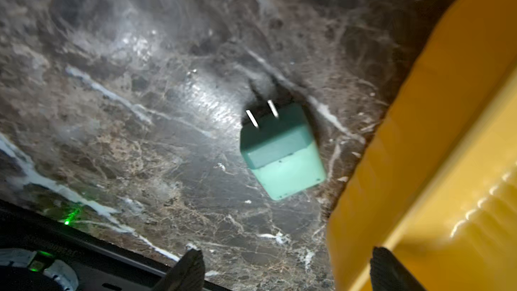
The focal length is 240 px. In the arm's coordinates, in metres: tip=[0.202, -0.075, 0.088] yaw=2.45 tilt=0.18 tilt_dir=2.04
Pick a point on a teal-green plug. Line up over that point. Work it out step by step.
Teal-green plug: at (279, 149)
Spot straight below the gripper: (269, 168)
Gap right in the picture ~ 0.005 m
Gap up in the picture ~ 0.012 m
Picture right, in the arm's axes = (cos(yaw), sin(yaw)) = (cos(2.45), sin(2.45)) = (-0.770, 0.638)
Picture up, in the arm's axes = (-sin(yaw), cos(yaw)) = (-0.638, -0.770)
Move = gap right * picture right + gap up * picture up = 0.005 * (-0.770, 0.638) + 0.012 * (-0.638, -0.770) = (-0.012, -0.006) m
New position = tip + move = (0.202, -0.075) + (-0.012, -0.006) = (0.190, -0.081) m
Distance to move = sqrt((-0.012)**2 + (-0.006)**2) = 0.013 m
Lined up to begin with (within 0.02 m)? 0.013 < 0.02, so yes
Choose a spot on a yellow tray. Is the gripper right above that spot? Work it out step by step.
Yellow tray: at (490, 184)
Spot straight below the gripper: (269, 168)
Gap right in the picture ~ 0.195 m
Gap up in the picture ~ -0.060 m
Picture right, in the arm's axes = (cos(yaw), sin(yaw)) = (cos(2.45), sin(2.45)) = (-0.770, 0.638)
Picture up, in the arm's axes = (-sin(yaw), cos(yaw)) = (-0.638, -0.770)
Move = gap right * picture right + gap up * picture up = 0.195 * (-0.770, 0.638) + (-0.060) * (-0.638, -0.770) = (-0.112, 0.171) m
New position = tip + move = (0.202, -0.075) + (-0.112, 0.171) = (0.090, 0.096) m
Distance to move = sqrt((-0.112)**2 + 0.171**2) = 0.204 m
Lined up (within 0.02 m)? 0.204 >= 0.02, so no
